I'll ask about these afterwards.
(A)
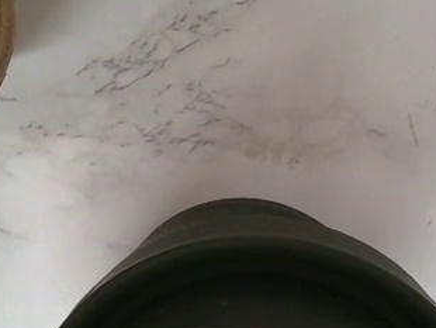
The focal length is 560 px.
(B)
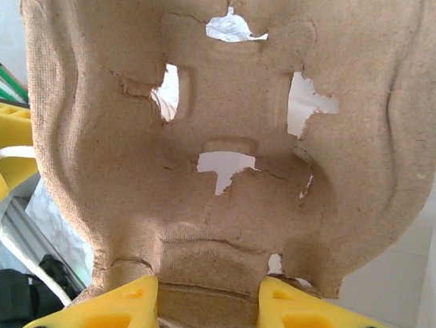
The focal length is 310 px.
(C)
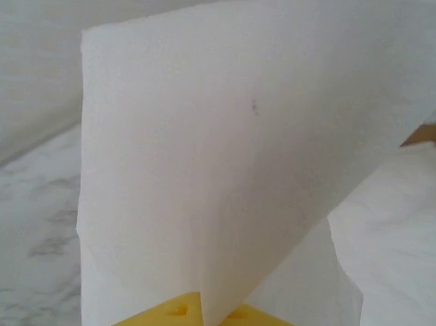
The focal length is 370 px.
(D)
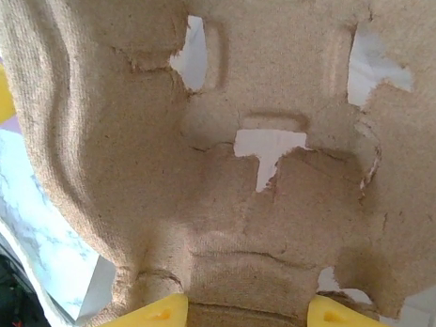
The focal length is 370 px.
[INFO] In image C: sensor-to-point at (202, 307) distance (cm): 7.9
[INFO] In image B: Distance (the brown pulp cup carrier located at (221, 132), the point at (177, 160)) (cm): 1.8
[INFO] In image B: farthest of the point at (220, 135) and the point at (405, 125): point at (220, 135)
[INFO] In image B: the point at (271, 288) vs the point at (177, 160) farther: point at (177, 160)
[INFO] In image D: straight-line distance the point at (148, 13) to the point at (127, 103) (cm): 2.2
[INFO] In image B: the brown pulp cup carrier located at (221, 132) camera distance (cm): 9.9
